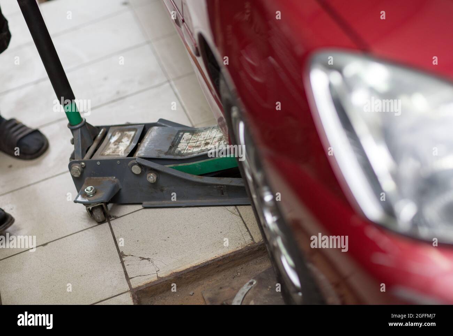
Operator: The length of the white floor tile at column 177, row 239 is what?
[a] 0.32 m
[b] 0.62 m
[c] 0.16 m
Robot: [a] 0.32 m
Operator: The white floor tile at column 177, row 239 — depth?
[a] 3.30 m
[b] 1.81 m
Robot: [b] 1.81 m
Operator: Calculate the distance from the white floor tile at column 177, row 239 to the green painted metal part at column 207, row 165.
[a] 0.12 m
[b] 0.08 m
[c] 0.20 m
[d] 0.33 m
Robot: [c] 0.20 m
